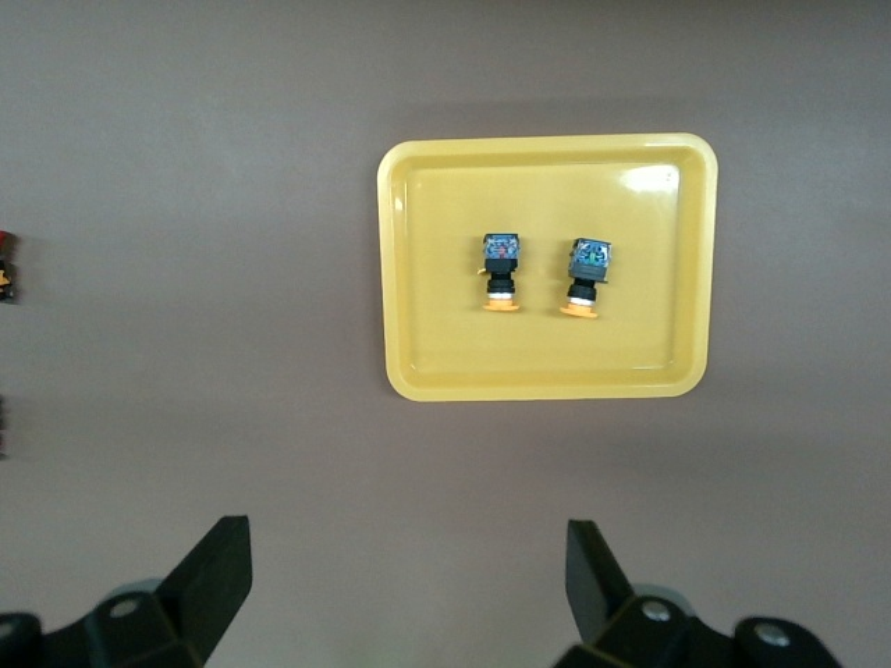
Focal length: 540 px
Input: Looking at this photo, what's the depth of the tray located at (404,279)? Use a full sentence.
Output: The camera sees the tray located at (404,279) at a depth of 567 mm.
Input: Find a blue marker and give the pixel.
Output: I'd need a view that shows the blue marker, and this one doesn't.
